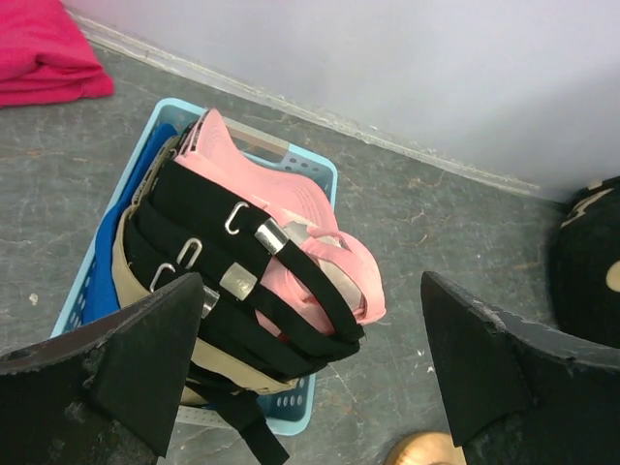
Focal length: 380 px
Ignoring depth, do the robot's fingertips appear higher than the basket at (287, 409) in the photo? Yes
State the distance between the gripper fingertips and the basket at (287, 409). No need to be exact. About 23 cm
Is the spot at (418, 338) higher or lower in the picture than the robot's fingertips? Lower
